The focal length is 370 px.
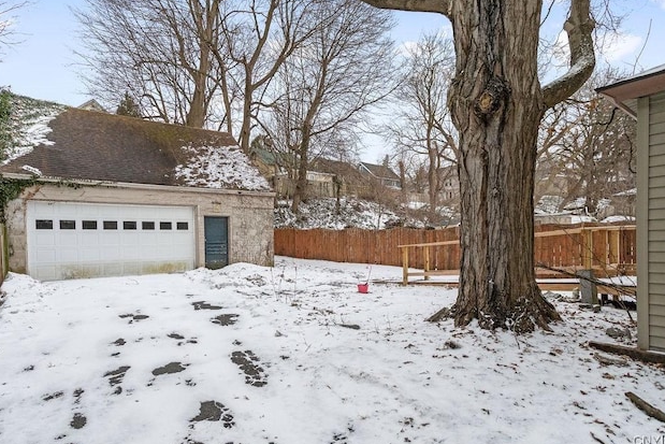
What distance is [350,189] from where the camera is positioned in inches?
1234

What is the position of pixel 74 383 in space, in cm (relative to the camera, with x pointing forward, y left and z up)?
(333, 236, -148)

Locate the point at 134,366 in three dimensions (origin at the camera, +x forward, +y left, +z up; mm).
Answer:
(3712, 2016, -1471)

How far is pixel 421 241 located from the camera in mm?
13752

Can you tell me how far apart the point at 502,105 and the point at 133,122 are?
42.9 ft

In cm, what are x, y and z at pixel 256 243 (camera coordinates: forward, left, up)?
(1306, 273, -78)

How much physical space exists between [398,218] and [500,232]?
21.5 metres

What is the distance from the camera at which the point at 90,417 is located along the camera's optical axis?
272 centimetres

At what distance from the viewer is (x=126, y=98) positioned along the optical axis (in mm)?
19685

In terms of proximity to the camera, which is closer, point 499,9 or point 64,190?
point 499,9

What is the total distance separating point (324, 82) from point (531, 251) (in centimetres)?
1904

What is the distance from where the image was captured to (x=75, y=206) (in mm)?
9810

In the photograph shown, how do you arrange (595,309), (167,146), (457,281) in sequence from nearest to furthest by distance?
1. (595,309)
2. (457,281)
3. (167,146)

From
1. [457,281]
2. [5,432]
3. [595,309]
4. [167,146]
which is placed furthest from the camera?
[167,146]

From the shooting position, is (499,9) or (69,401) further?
(499,9)

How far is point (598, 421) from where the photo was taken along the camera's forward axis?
95.4 inches

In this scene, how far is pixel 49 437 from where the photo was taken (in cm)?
248

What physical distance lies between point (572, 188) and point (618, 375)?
21705 mm

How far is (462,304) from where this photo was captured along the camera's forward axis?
4.34 metres

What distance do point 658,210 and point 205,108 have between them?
851 inches

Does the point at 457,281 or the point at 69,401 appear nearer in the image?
the point at 69,401

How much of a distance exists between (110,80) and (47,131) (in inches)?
380

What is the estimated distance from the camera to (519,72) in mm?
4078
